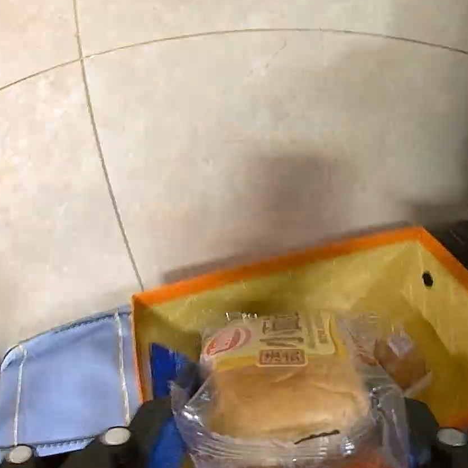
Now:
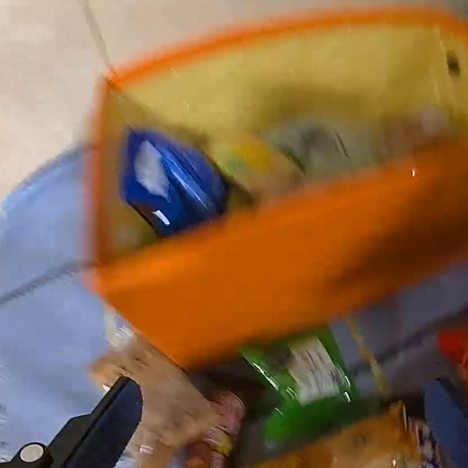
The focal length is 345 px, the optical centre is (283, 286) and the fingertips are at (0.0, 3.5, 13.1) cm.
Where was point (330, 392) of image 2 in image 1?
out of view
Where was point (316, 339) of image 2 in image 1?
out of view
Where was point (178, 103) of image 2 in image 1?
[193, 316]
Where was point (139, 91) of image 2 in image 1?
[162, 307]
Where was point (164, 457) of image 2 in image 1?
out of view
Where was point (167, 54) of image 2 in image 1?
[186, 284]
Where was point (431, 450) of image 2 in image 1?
out of view
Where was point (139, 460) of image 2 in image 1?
out of view
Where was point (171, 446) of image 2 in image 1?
out of view
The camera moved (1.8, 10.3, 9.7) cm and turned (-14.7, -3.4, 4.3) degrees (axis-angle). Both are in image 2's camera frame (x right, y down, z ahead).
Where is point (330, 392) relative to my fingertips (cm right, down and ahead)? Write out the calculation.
Match in image 1: out of view, so can't triangulate
Depth by eye ≈ 17.4 cm
Right of the camera ≈ 2.5 cm
Down from the camera ≈ 5.6 cm
Offset = (right, down, depth) - fingertips = (2.5, 5.6, 17.4) - (0.0, 3.5, 13.1) = (2.5, 2.1, 4.3) cm
Between the fingers? no
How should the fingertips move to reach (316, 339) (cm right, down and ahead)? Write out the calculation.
Match in image 1: out of view, so can't triangulate
Depth by eye ≈ 18.9 cm
Right of the camera = (x - centre x) * depth / focal length = (316 - 283) * 18.9 / 345 = 1.8 cm
Down from the camera = (y - centre y) * depth / focal length = (339 - 286) * 18.9 / 345 = 2.9 cm
Offset = (right, down, depth) - fingertips = (1.8, 2.9, 18.9) - (0.0, 3.5, 13.1) = (1.8, -0.6, 5.8) cm
Between the fingers? no
